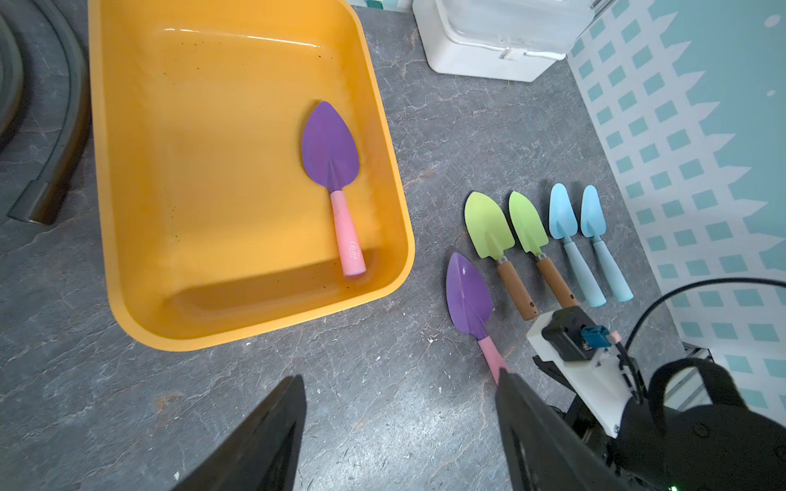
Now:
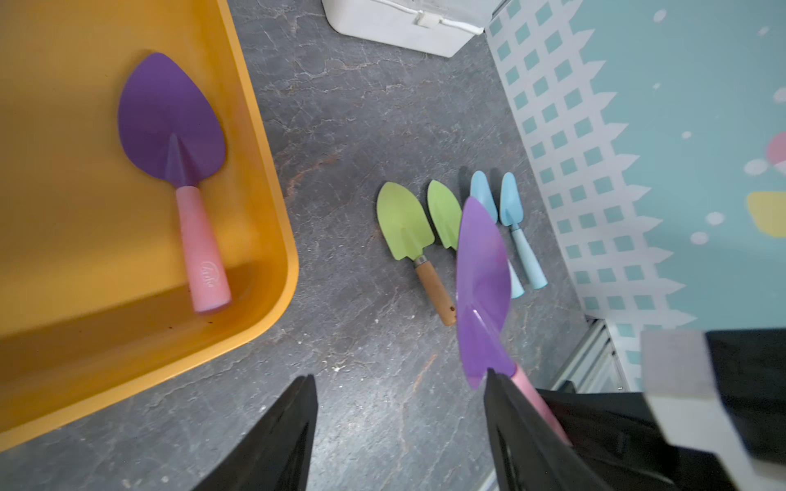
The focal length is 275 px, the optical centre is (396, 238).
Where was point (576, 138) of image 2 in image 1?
[669, 151]
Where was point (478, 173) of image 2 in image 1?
[558, 185]
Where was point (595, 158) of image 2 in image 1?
[694, 171]
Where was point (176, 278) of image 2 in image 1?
[329, 253]
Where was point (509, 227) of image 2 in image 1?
[590, 239]
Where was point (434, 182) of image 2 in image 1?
[514, 193]
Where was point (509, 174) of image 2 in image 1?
[590, 187]
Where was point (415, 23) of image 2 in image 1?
[502, 58]
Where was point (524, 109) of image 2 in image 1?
[608, 124]
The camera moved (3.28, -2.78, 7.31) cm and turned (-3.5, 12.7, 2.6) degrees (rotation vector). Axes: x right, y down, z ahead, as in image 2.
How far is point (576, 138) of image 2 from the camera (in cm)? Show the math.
Match in image 1: (669, 151)
Lens distortion: small
With the camera's turn undone = (669, 151) rotated by (3.5, -12.7, -2.6) degrees = (569, 139)
Parallax in x = 569 − 576 = -7 px, too small to triangulate
Depth by eye ≈ 59.7 cm
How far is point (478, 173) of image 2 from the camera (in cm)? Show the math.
Match in image 1: (558, 185)
Lens distortion: small
With the camera's turn undone = (558, 185) rotated by (3.5, -12.7, -2.6) degrees = (483, 168)
Parallax in x = 483 − 478 = 5 px, too small to triangulate
Depth by eye ≈ 45.1 cm
